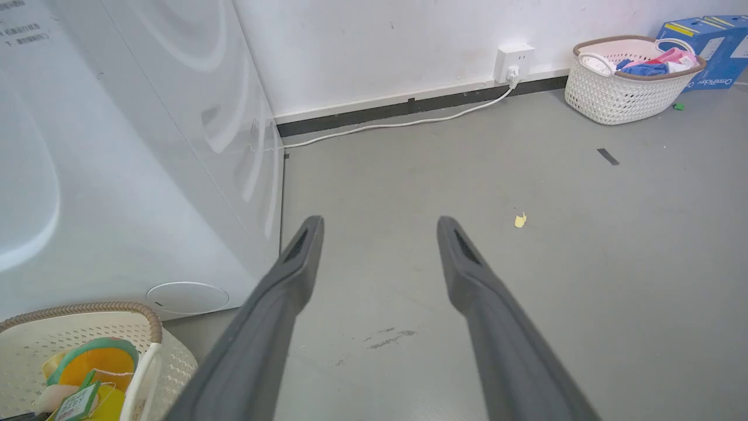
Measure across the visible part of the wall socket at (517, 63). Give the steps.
True size ≈ 11.3 cm
Endpoints: (495, 63), (533, 63)
Apparent size = 533 − 495 = 38 px
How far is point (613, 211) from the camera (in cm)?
59.1
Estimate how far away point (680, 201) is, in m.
0.589
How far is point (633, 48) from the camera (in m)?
0.817
